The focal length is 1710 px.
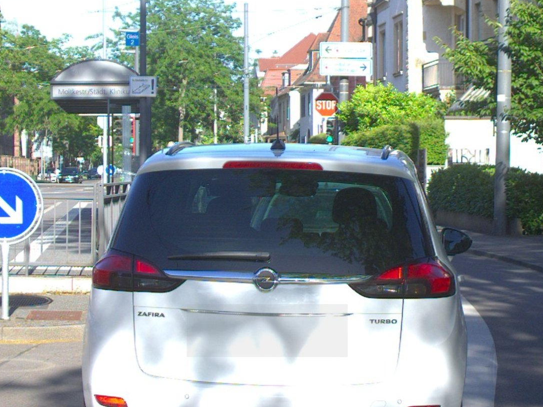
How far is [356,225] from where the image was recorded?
7.62 metres

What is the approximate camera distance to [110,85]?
3130 cm

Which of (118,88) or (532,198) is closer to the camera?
(118,88)

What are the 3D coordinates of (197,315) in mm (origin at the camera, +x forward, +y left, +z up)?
(7578, 330, -493)

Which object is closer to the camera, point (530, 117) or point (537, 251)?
point (537, 251)

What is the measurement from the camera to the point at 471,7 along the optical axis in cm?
6601

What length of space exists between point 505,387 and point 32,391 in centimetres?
331

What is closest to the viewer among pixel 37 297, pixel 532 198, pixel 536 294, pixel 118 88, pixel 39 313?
pixel 39 313

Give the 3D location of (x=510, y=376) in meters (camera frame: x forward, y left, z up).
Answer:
(12.77, -1.77, -1.28)

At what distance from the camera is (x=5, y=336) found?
47.2 feet

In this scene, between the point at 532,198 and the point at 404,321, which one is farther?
the point at 532,198

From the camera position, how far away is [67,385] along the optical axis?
11.6m

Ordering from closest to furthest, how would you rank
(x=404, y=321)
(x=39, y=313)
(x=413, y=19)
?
(x=404, y=321)
(x=39, y=313)
(x=413, y=19)

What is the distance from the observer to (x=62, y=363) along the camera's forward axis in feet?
42.4

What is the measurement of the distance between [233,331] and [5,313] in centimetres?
785

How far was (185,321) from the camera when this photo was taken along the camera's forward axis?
758cm

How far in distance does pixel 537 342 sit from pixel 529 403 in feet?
12.5

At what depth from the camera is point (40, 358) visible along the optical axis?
43.3 feet

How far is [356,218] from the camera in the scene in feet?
25.0

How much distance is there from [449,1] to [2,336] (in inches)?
2090

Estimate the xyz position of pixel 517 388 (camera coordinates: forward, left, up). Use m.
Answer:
(12.13, -1.73, -1.29)

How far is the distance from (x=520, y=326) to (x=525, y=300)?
3.25 m

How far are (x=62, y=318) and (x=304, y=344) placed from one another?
7.94 metres
